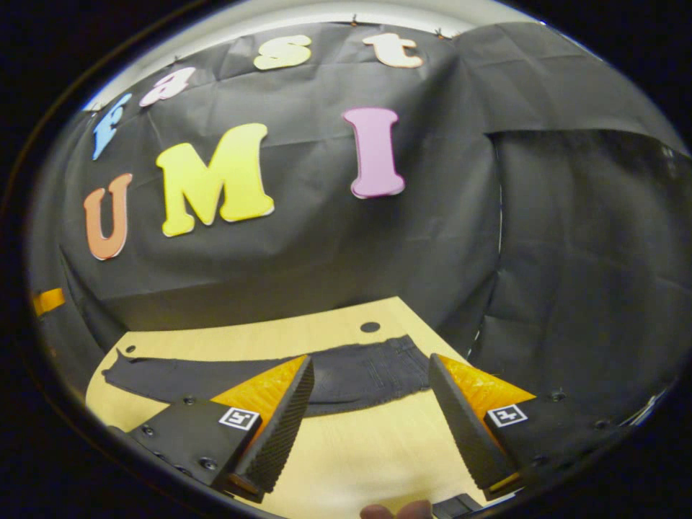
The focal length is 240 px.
**How far into the scene is pixel column 221, row 222, counting from the camera, in centimetres? Format: JSON**
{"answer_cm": 53.1}

**what depth is pixel column 204, row 208 at
Measure in centimetres. Format: JSON**
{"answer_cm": 51.1}

**How much depth separates pixel column 397, row 433 from pixel column 316, row 205, in centimetres? Format: JSON**
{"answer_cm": 32.9}

**Estimate the camera's range to pixel column 398, row 267. Measure in centimetres. Format: JSON**
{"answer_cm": 71.4}

